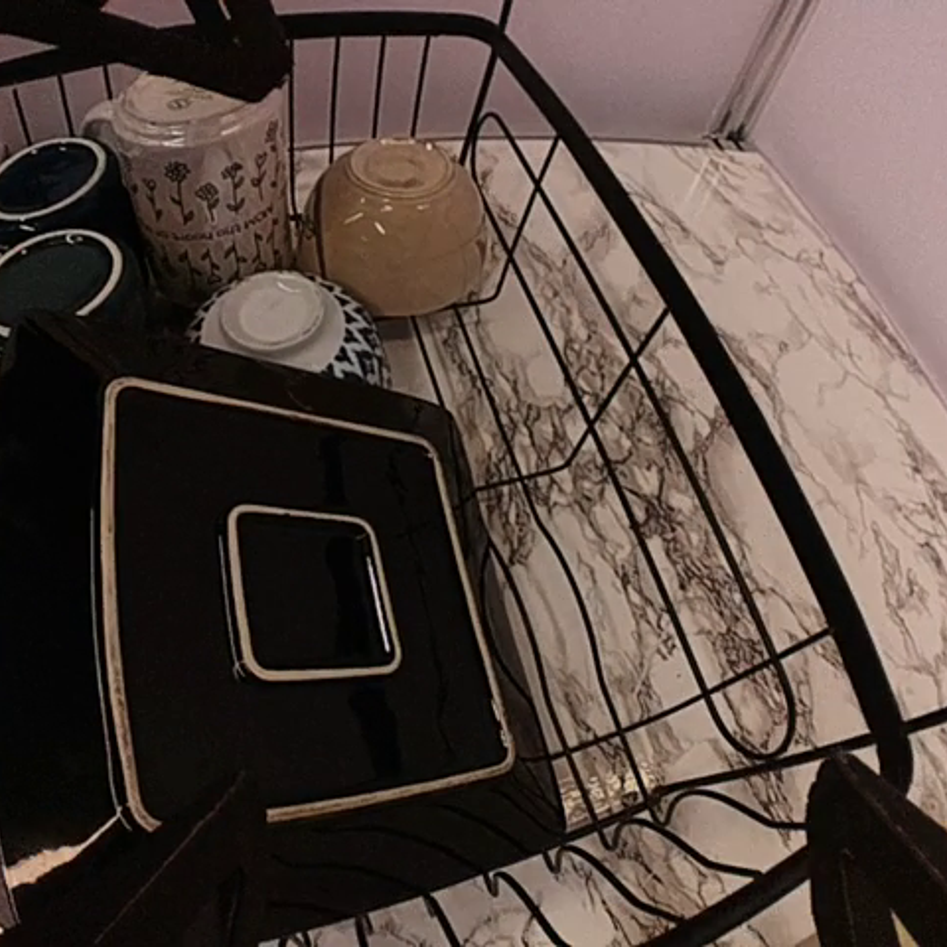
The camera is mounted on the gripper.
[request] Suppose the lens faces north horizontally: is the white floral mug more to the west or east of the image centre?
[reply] West
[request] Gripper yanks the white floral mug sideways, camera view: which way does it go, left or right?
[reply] Right
